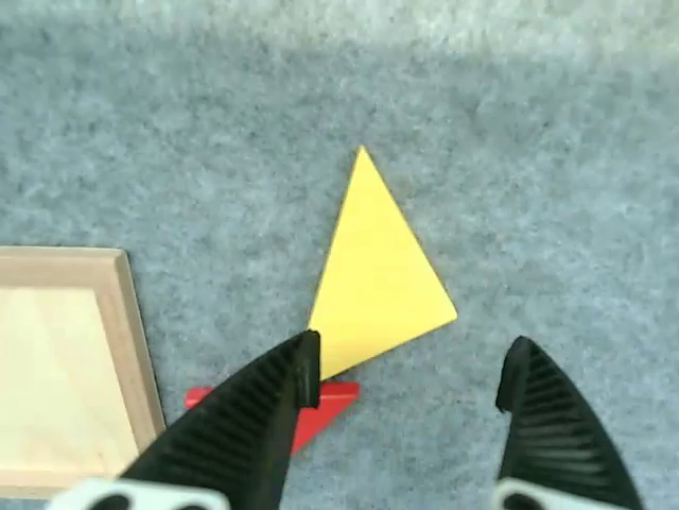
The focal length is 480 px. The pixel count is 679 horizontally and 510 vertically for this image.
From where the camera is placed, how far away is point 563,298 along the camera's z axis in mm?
168

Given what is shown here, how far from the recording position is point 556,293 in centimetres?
16.8

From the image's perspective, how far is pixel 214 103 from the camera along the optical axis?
14.3cm

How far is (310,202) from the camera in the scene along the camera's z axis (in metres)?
0.156

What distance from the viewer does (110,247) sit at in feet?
0.541

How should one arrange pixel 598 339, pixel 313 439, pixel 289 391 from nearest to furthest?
pixel 289 391
pixel 598 339
pixel 313 439

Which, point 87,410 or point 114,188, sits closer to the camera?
point 114,188

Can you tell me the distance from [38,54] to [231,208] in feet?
0.229

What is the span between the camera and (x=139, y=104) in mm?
144

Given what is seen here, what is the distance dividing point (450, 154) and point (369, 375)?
3.52 inches

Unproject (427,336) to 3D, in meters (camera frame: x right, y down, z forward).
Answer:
(0.028, 0.030, 0.177)

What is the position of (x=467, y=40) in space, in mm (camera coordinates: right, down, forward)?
(32, -60, 134)

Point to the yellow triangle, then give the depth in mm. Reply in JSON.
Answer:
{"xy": [377, 271], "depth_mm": 159}

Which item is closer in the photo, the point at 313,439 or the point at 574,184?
the point at 574,184

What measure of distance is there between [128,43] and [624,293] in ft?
0.581

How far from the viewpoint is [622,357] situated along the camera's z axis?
17.9cm

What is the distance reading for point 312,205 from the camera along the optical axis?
0.512 ft

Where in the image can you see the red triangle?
(319, 408)

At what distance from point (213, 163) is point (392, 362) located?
9.7 cm
